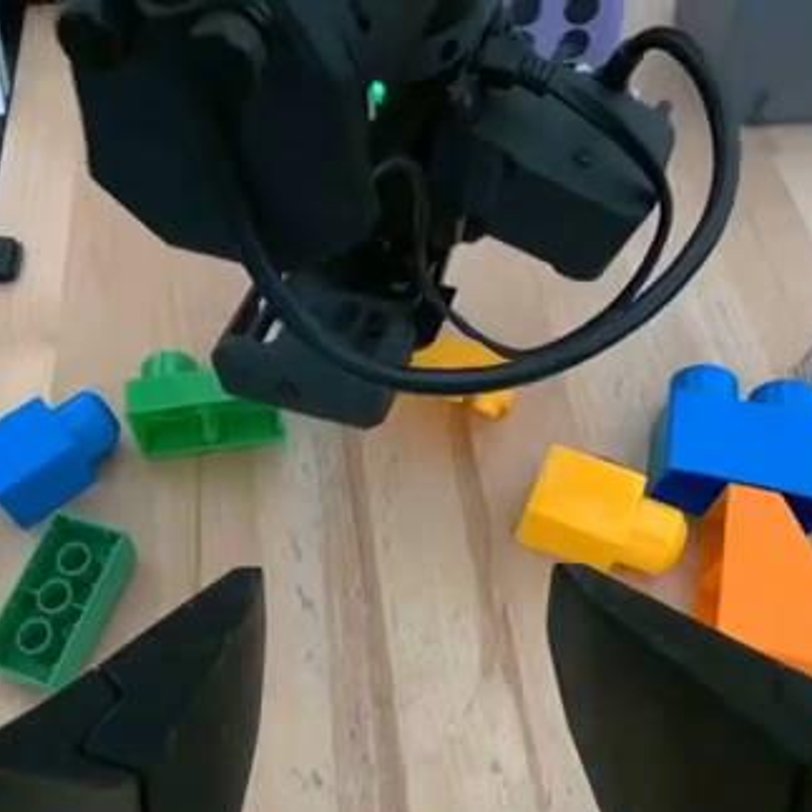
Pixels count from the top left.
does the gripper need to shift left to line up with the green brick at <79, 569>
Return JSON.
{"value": true}
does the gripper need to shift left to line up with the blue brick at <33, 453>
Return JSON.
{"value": true}
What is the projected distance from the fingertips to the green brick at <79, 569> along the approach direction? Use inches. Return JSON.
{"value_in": 7.3}
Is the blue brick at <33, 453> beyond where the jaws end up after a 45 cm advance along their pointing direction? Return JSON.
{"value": false}
